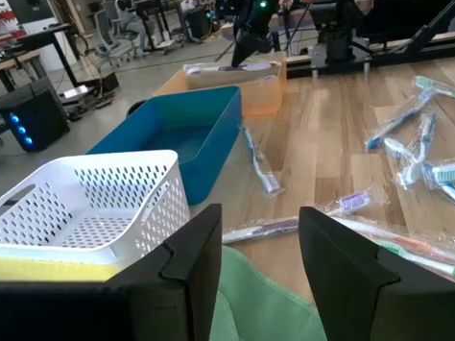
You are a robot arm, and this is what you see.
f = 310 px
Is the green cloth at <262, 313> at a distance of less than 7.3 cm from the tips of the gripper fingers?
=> no
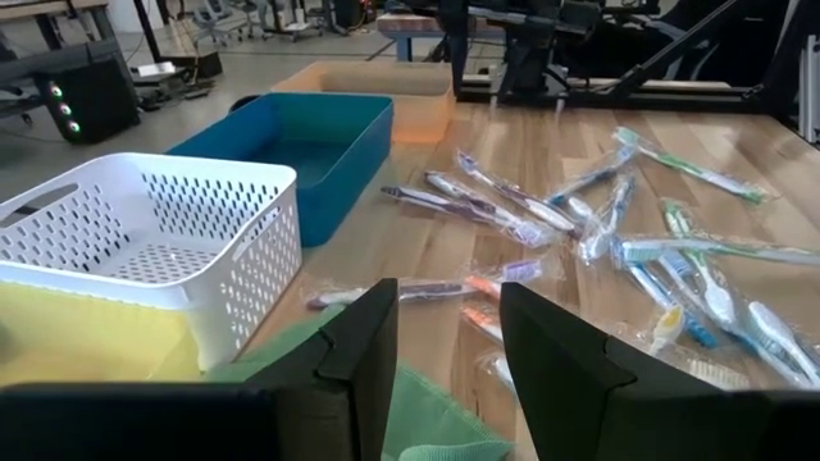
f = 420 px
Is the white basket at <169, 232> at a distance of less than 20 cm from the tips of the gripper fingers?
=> no
